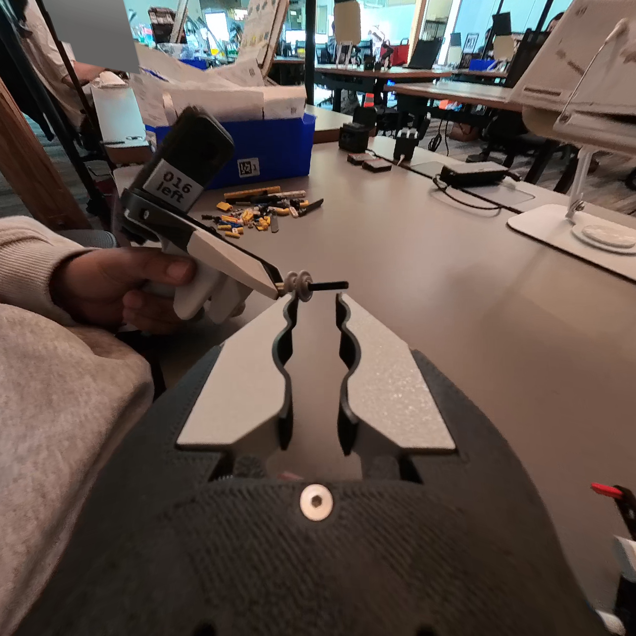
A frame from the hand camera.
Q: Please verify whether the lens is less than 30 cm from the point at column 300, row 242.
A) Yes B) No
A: B
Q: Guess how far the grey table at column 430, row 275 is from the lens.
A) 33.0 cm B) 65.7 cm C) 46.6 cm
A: A
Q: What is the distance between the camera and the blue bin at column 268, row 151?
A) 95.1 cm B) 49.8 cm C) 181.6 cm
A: B
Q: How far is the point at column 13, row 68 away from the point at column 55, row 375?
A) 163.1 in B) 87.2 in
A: B
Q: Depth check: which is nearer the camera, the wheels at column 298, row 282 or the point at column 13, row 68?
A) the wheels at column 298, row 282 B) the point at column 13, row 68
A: A
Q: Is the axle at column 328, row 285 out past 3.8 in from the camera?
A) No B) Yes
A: B
